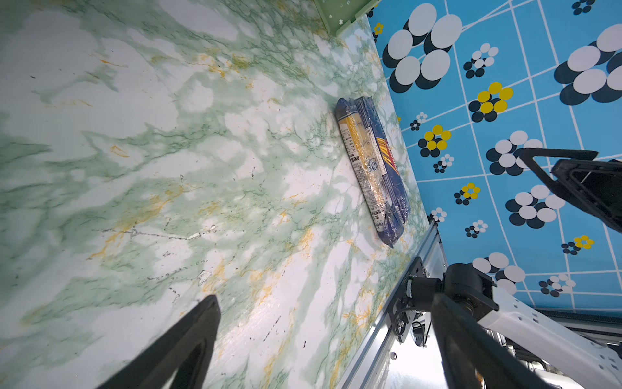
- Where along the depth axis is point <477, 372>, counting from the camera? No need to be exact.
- Its depth is about 7 cm.
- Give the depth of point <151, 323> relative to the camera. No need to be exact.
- Depth: 17 cm.
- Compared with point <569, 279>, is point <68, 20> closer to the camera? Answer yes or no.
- Yes
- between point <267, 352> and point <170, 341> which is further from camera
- Point <267, 352> is the farther one.
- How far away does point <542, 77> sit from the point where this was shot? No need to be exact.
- Roughly 52 cm from the viewpoint.
